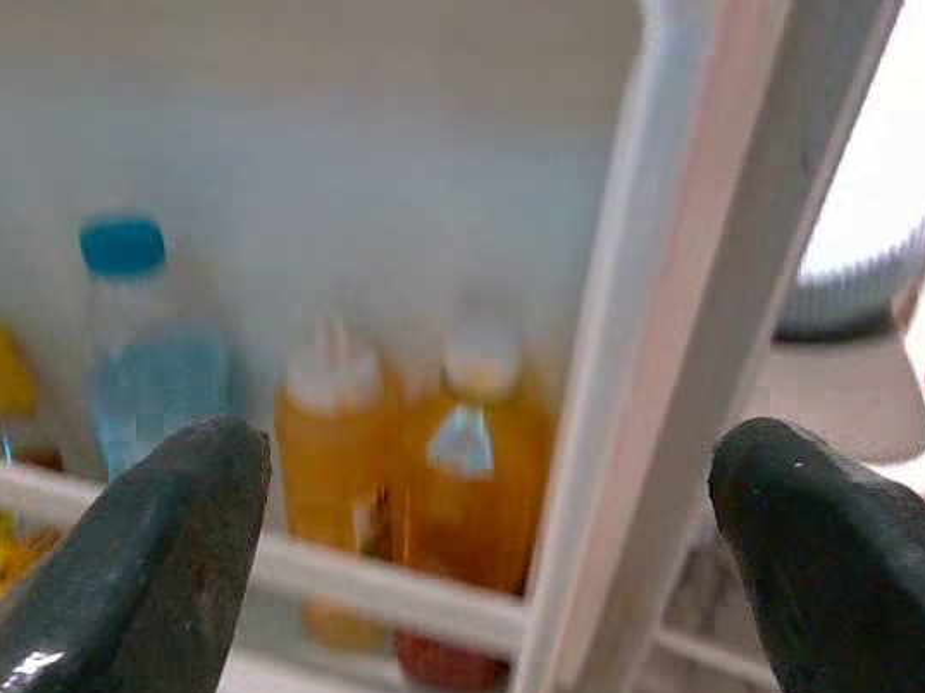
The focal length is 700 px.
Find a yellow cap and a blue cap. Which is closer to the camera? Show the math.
Yellow cap: pixel (4, 387), depth ≈ 35.2 cm
Blue cap: pixel (123, 249), depth ≈ 27.5 cm
Comparison: 27.5 < 35.2
Closer: blue cap
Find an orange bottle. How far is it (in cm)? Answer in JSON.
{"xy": [479, 435], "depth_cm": 26.5}
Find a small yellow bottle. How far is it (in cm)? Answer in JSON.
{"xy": [338, 405], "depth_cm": 28.2}
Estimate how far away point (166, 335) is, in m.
0.30
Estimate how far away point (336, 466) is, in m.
0.29
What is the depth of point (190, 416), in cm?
31.4
